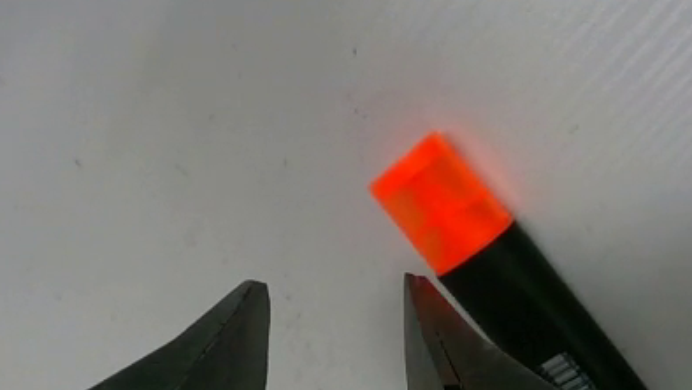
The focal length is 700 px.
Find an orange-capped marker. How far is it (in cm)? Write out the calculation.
Position in the image: (445, 208)
Edge pixels: (401, 158), (479, 251)
Apparent size = √((479 - 401)² + (251 - 158)²) = 121 px
True size ≈ 3.3 cm
Distance = focal length · true size / apparent size = 700 · 3.3 / 121 = 19.1 cm
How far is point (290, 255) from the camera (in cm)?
22.5
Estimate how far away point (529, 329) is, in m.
0.185
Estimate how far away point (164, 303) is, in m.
0.253
